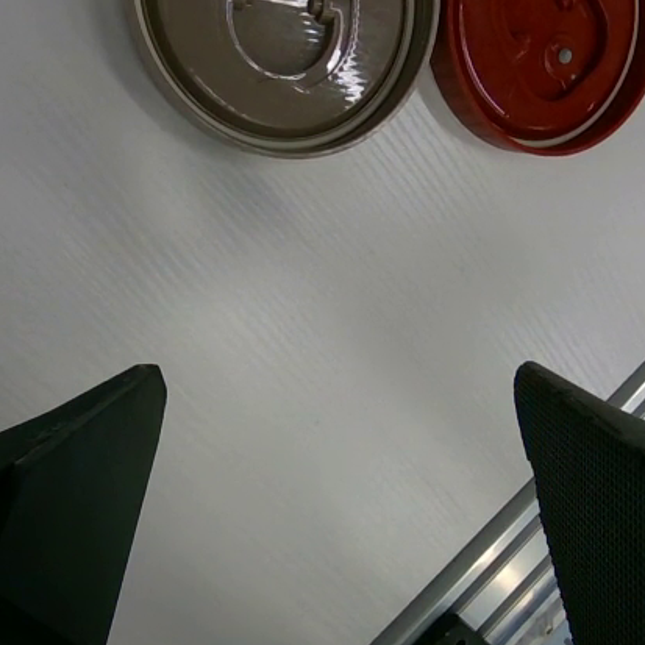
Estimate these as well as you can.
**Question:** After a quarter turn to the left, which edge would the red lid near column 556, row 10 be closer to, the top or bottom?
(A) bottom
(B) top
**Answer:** B

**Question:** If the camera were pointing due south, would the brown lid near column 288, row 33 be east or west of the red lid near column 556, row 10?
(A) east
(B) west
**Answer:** A

